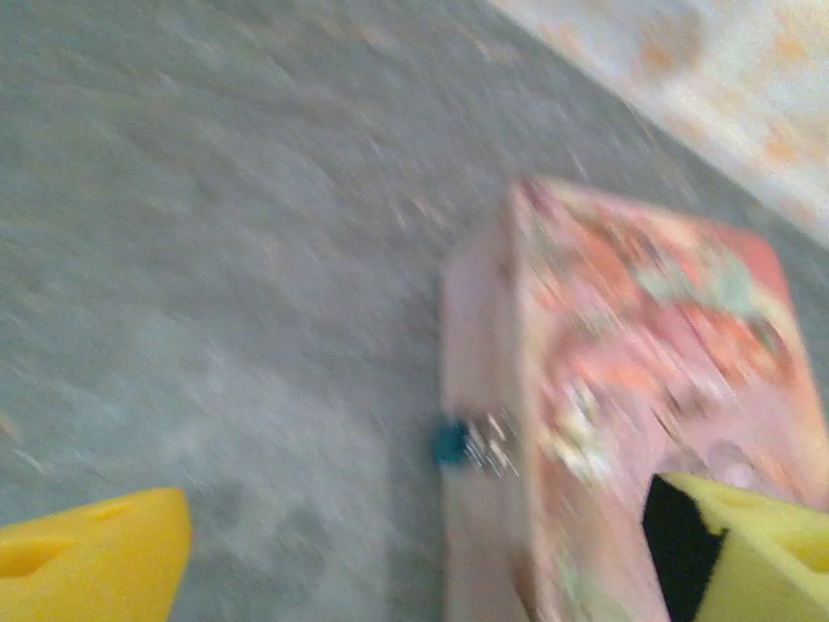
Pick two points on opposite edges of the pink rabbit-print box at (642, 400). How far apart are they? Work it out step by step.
Physical span ≈ 19.2 cm
Opposite edges: (443, 400), (817, 400)
Apparent span = 817 − 443 = 374 px
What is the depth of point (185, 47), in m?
0.301
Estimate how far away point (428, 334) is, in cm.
29.2
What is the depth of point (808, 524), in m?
0.070
